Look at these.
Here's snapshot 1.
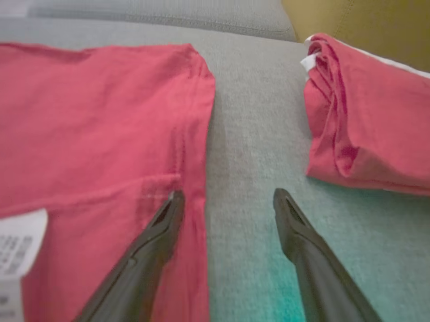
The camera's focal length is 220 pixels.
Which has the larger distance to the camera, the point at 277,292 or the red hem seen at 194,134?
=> the red hem seen at 194,134
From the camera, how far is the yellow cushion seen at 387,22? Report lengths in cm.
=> approx. 38.7 cm
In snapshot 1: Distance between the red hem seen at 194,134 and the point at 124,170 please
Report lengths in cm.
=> approx. 4.0 cm
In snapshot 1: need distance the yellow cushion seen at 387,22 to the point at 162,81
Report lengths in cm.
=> approx. 45.7 cm
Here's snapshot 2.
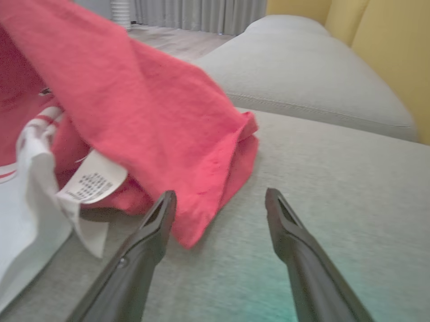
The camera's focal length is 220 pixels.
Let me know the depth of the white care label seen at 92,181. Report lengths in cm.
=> approx. 11.6 cm
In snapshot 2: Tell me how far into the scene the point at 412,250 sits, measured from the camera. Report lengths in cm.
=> approx. 12.6 cm
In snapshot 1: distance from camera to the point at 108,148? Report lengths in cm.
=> approx. 12.0 cm
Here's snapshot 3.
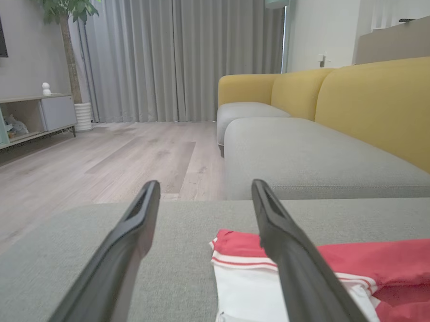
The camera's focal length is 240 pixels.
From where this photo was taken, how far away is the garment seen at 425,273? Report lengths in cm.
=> approx. 21.8 cm
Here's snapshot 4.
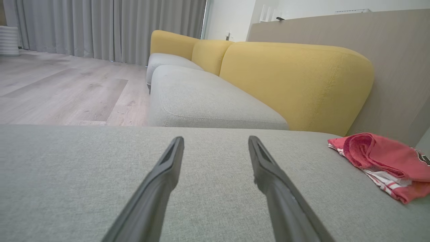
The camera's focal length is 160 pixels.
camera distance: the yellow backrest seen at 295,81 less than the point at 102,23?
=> yep
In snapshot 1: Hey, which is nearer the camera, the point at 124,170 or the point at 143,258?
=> the point at 143,258
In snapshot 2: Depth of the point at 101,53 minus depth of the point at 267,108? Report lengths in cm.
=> approx. -30.4 cm
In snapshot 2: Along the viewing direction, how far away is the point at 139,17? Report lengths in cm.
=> approx. 345.4 cm
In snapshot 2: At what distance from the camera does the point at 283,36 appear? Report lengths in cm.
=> approx. 92.8 cm
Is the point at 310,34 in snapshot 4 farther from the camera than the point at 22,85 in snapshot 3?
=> nope
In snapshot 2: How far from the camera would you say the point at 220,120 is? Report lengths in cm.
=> approx. 18.0 cm
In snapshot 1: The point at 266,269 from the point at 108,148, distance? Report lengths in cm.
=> approx. 10.0 cm
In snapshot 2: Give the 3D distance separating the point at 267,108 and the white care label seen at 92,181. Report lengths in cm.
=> approx. 39.5 cm
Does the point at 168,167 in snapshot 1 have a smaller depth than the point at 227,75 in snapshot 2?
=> yep
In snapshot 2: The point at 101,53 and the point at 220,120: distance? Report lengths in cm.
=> approx. 9.3 cm
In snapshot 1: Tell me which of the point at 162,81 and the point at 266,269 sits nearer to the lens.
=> the point at 266,269
